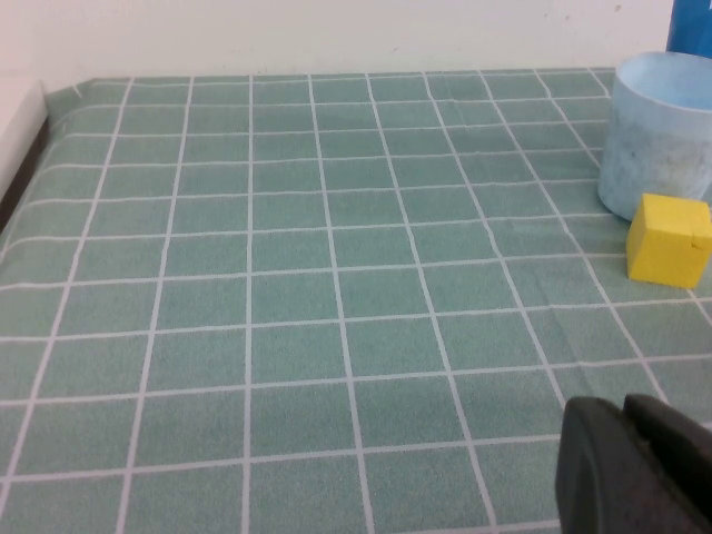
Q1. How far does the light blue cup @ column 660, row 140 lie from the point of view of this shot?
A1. 38.9 cm.

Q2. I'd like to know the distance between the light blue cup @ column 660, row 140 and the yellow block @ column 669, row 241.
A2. 6.1 cm.

